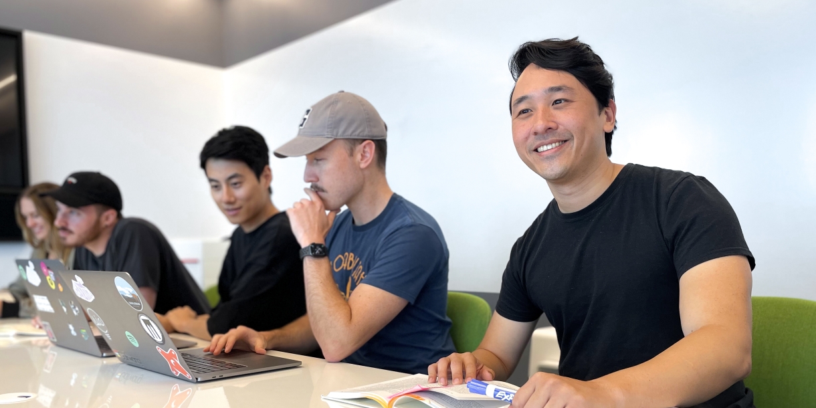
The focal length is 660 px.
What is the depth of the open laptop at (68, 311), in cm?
185.5
